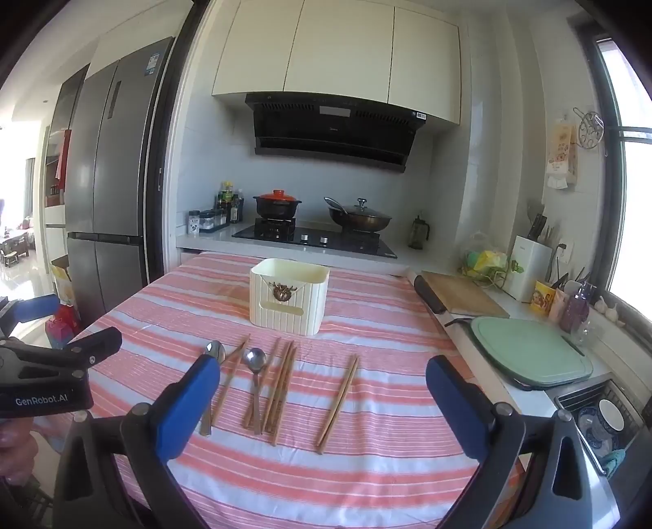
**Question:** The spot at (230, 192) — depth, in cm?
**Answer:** 136 centimeters

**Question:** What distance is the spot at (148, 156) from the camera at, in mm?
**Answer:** 788 millimeters

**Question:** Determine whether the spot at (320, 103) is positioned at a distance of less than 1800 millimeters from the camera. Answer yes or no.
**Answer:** yes

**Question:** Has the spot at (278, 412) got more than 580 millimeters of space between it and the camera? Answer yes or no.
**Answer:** no

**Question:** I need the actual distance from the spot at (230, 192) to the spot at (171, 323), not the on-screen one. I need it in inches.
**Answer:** 43 inches

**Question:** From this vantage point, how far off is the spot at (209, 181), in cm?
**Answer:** 121 centimeters

